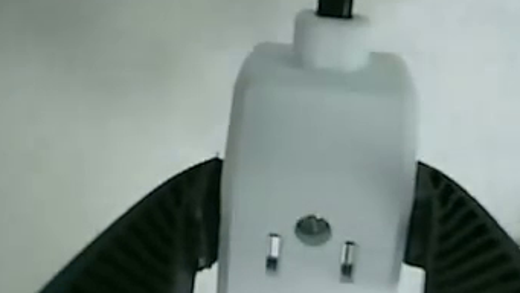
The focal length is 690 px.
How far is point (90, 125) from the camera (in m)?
0.178
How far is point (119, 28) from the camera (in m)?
0.167
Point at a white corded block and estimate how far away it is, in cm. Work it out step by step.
Position in the image: (320, 162)
Edge pixels: (223, 171), (414, 190)
Size in pixels = sqrt((414 - 223)^2 + (190 - 171)^2) = 192 px
Real size: about 3.3 cm
Distance = focal length * real size / size in pixels = 690 * 3.3 / 192 = 11.9 cm
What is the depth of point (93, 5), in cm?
16.5
